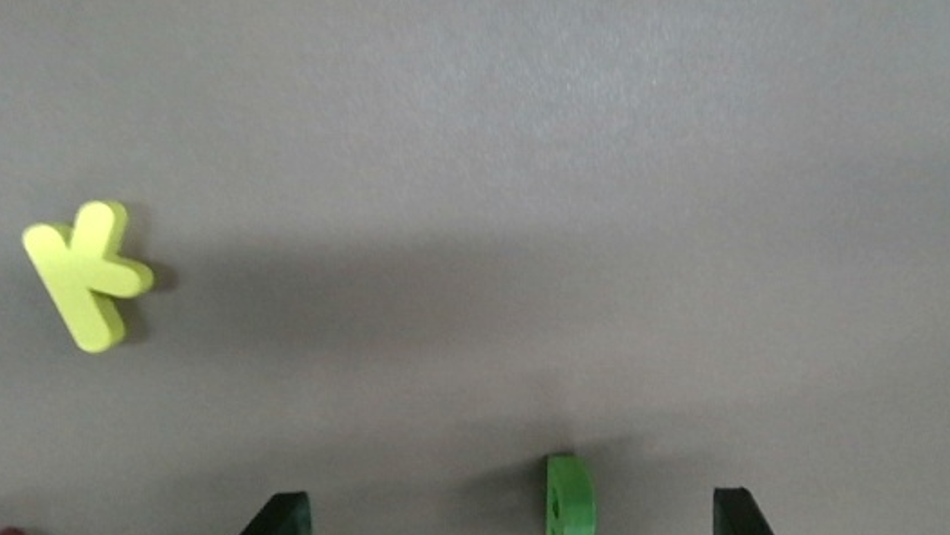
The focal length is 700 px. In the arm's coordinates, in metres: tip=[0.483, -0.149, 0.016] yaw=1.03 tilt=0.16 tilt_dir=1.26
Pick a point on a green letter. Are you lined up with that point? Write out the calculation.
Green letter: pixel (569, 517)
Going straight down, the gripper lands at: (507, 466)
Error right in the image ≈ 0.012 m
Error up in the image ≈ -0.001 m
Image right, in the arm's axes = (cos(yaw), sin(yaw)) = (cos(1.03), sin(1.03)) = (0.515, 0.857)
Image up, in the arm's axes = (-sin(yaw), cos(yaw)) = (-0.857, 0.515)
Move = error right * image right + error up * image up = 0.012 * (0.515, 0.857) + (-0.001) * (-0.857, 0.515) = (0.007, 0.010) m
Target = tip + move = (0.483, -0.149) + (0.007, 0.010) = (0.490, -0.139) m
Distance to move = sqrt(0.007^2 + 0.010^2) = 0.012 m
Lined up (within 0.02 m)? 0.012 < 0.02, so yes
